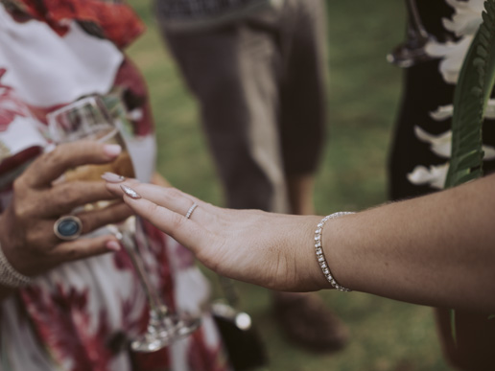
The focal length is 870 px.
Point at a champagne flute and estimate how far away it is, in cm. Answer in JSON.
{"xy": [108, 131], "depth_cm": 77.3}
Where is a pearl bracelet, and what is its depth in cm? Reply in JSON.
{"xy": [320, 250], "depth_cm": 62.5}
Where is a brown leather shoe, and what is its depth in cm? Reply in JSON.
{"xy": [309, 322], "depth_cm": 155.0}
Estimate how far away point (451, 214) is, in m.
0.562
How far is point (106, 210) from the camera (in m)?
0.772
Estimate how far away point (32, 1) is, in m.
0.871
